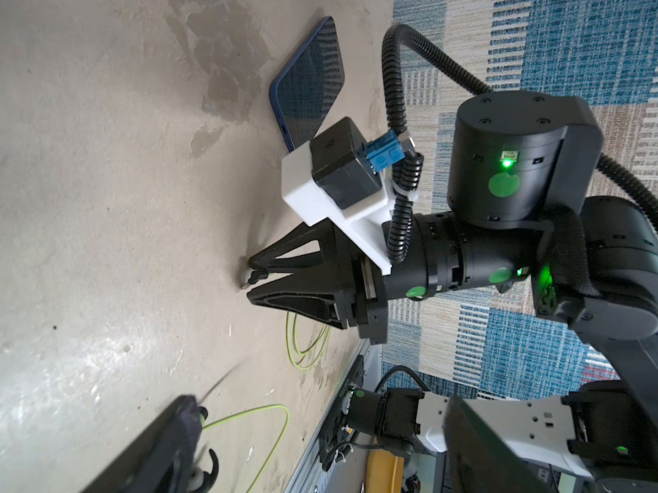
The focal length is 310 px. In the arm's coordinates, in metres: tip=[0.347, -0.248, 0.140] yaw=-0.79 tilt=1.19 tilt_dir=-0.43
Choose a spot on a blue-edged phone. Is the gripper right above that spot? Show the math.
Blue-edged phone: at (306, 85)
Where the gripper would land: (89, 340)
Error right in the image ≈ 0.193 m
Error up in the image ≈ 0.159 m
Image right, in the arm's axes = (cos(yaw), sin(yaw)) = (cos(-0.79), sin(-0.79)) = (0.704, -0.710)
Image up, in the arm's axes = (-sin(yaw), cos(yaw)) = (0.710, 0.704)
Move = error right · image right + error up · image up = 0.193 · (0.704, -0.710) + 0.159 · (0.710, 0.704) = (0.249, -0.025) m
Target = tip + move = (0.347, -0.248) + (0.249, -0.025) = (0.596, -0.273) m
Distance to move = √(0.249² + (-0.025)²) = 0.250 m
Lined up (within 0.02 m)? 0.250 ≥ 0.02, so no
